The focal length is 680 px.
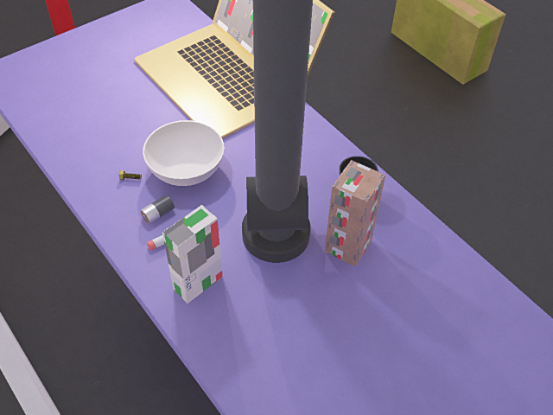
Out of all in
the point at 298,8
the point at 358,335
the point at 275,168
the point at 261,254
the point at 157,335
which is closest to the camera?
the point at 298,8

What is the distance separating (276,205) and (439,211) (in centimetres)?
109.5

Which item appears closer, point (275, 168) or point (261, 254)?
point (275, 168)

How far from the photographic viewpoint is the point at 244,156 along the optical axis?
1.491 meters

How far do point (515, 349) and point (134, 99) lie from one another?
989 mm

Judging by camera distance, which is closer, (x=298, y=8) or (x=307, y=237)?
(x=298, y=8)

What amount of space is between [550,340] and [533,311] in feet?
0.200

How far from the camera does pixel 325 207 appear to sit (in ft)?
4.603

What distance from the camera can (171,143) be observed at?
148.2 cm

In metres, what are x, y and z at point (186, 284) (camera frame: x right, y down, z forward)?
(-0.160, 0.137, 1.209)

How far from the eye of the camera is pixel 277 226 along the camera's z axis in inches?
49.13

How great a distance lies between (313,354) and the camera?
3.911 ft

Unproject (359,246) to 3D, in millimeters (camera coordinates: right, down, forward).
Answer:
(155, 73, 1268)

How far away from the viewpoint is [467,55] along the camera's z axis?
2.474 meters

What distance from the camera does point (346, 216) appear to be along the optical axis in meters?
1.218

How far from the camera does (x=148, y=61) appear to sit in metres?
1.670

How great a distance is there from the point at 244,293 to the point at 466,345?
0.409 metres
